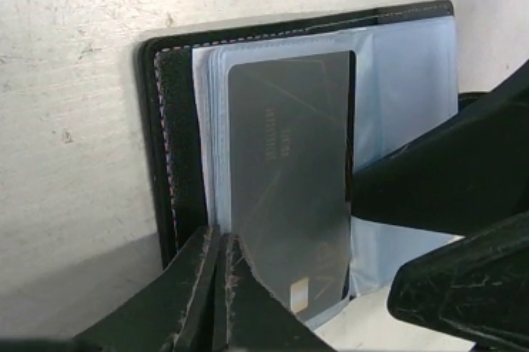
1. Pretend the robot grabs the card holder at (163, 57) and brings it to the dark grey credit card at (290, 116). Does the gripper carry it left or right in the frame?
Right.
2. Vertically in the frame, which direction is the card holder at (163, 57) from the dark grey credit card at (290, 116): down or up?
Up.
